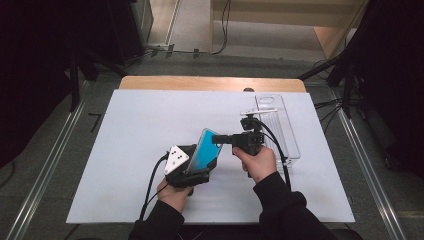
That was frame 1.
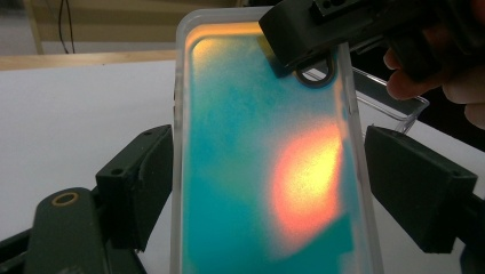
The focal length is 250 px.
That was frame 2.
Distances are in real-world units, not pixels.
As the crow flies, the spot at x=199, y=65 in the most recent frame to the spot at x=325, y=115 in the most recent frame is 51 mm.
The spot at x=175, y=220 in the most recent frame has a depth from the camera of 83 mm.
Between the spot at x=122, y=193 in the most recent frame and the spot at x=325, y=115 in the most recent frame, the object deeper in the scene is the spot at x=325, y=115 in the most recent frame.
